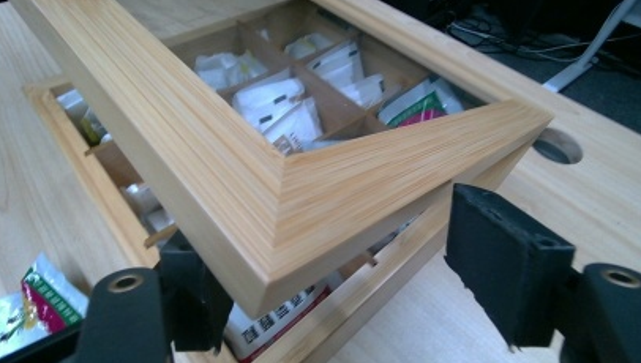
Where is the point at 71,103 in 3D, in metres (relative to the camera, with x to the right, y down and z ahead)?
(-0.150, -0.047, 0.205)

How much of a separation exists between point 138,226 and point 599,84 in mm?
2026

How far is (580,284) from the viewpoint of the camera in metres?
0.06

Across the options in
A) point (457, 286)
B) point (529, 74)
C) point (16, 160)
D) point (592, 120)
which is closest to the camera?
point (457, 286)

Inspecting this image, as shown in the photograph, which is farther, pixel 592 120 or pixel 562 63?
pixel 562 63

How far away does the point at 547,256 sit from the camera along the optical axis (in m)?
0.06

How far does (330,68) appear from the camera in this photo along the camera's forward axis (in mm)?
258

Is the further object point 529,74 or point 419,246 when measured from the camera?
point 529,74

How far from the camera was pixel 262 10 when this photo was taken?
0.28 meters

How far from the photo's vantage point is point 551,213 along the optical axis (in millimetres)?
268

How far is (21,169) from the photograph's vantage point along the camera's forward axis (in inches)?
10.21

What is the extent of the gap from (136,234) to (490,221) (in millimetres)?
141

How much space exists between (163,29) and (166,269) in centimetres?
40.9

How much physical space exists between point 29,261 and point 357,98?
0.25m

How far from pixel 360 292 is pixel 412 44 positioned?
0.648ft

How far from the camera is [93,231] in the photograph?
23.2cm

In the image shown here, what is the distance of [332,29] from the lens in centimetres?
29.3

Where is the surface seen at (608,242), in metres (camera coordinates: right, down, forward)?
(0.215, 0.046, 0.255)

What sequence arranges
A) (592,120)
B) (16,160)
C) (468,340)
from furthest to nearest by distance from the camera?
(592,120) → (16,160) → (468,340)

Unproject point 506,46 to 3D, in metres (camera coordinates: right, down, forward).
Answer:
(0.926, -0.674, 1.708)

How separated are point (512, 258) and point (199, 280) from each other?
0.06 m

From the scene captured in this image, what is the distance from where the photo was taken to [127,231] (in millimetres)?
151

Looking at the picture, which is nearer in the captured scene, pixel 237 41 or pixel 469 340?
pixel 469 340
